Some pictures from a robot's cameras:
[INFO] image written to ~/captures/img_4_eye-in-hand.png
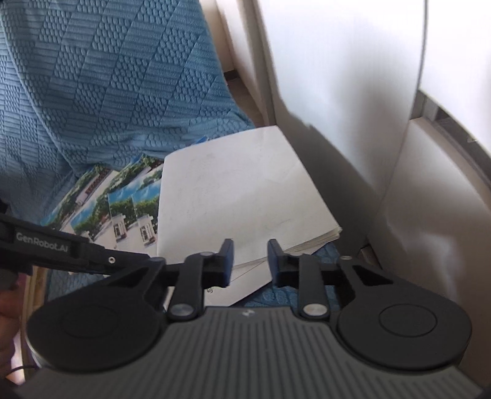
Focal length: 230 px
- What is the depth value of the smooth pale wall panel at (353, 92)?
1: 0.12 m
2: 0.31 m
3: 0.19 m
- 3
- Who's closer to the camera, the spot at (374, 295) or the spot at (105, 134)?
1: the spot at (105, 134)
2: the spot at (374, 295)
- 2
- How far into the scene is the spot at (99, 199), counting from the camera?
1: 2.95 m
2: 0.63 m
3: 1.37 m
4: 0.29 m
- 4
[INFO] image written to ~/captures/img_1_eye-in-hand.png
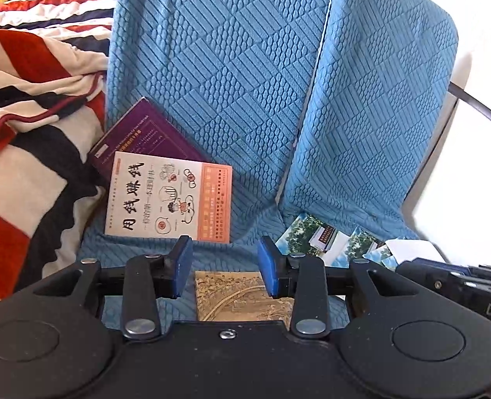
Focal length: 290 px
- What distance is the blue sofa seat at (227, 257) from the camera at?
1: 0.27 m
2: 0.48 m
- 2
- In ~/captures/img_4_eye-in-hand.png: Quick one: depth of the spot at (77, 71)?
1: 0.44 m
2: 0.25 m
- 2
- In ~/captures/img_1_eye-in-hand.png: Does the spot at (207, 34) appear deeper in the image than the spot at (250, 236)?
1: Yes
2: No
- 2
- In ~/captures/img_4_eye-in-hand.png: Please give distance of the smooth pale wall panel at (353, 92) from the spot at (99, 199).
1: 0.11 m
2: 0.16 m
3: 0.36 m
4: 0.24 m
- 3
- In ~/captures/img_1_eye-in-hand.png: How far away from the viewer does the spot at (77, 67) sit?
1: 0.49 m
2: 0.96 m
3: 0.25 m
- 1
